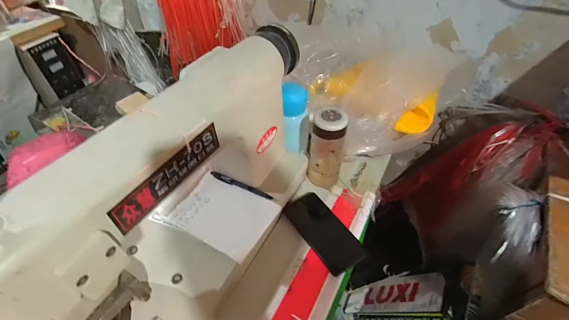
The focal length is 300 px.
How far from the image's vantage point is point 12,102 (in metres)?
1.272

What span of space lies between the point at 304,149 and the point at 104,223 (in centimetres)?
43.3

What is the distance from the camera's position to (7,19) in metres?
1.243

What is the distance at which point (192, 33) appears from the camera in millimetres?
939

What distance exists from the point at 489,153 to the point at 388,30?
0.418 metres

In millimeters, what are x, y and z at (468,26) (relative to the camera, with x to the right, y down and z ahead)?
(467, -339, 755)

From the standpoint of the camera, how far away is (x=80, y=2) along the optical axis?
1.196 m

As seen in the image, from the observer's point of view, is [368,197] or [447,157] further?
[447,157]

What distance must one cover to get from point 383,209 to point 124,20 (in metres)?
1.286

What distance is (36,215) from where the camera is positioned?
26.3 centimetres

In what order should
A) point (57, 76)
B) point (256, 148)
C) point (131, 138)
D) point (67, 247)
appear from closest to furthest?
point (67, 247)
point (131, 138)
point (256, 148)
point (57, 76)

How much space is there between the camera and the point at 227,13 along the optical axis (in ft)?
2.972

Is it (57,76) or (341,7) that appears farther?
(57,76)

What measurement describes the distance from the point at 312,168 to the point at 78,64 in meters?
1.740

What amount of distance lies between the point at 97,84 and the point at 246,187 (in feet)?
4.147

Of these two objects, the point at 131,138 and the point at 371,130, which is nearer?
the point at 131,138

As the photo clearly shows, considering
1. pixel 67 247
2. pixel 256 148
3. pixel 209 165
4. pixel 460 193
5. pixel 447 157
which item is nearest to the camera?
pixel 67 247

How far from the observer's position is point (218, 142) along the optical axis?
41.7 centimetres

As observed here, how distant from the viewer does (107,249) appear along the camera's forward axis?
0.301 metres

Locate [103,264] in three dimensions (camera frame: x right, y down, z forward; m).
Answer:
(-0.183, 0.106, 0.302)

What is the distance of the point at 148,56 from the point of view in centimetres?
131.0

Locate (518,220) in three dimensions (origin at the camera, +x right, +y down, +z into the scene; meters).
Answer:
(0.465, 0.121, 0.591)

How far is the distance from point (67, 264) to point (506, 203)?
736 mm
